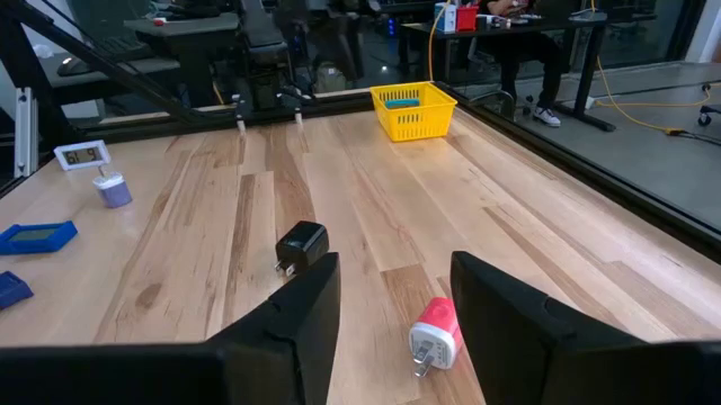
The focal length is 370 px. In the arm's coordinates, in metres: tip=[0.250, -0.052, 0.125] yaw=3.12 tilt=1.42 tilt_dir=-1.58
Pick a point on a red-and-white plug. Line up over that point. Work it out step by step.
Red-and-white plug: at (434, 336)
Going straight down, the gripper lands: below the picture
Error right in the picture ≈ 0.022 m
Error up in the picture ≈ 0.067 m
Picture right, in the arm's axes = (cos(yaw), sin(yaw)) = (cos(3.12), sin(3.12)) = (-1.000, 0.022)
Picture up, in the arm's axes = (-sin(yaw), cos(yaw)) = (-0.022, -1.000)
Move = error right × picture right + error up × picture up = 0.022 × (-1.000, 0.022) + 0.067 × (-0.022, -1.000) = (-0.023, -0.067) m
Goal = tip + move = (0.250, -0.052) + (-0.023, -0.067) = (0.227, -0.119) m
Distance to move = √((-0.023)² + (-0.067)²) = 0.071 m
Lined up already (within 0.02 m)? 0.071 ≥ 0.02, so no
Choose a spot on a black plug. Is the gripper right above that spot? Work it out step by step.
Black plug: at (301, 246)
Going straight down, the gripper lands: below the picture
Error right in the picture ≈ -0.075 m
Error up in the picture ≈ 0.166 m
Picture right, in the arm's axes = (cos(yaw), sin(yaw)) = (cos(3.12), sin(3.12)) = (-1.000, 0.022)
Picture up, in the arm's axes = (-sin(yaw), cos(yaw)) = (-0.022, -1.000)
Move = error right × picture right + error up × picture up = -0.075 × (-1.000, 0.022) + 0.166 × (-0.022, -1.000) = (0.071, -0.168) m
Goal = tip + move = (0.250, -0.052) + (0.071, -0.168) = (0.321, -0.220) m
Distance to move = √(0.071² + (-0.168)²) = 0.182 m
Lined up (within 0.02 m)? 0.182 ≥ 0.02, so no
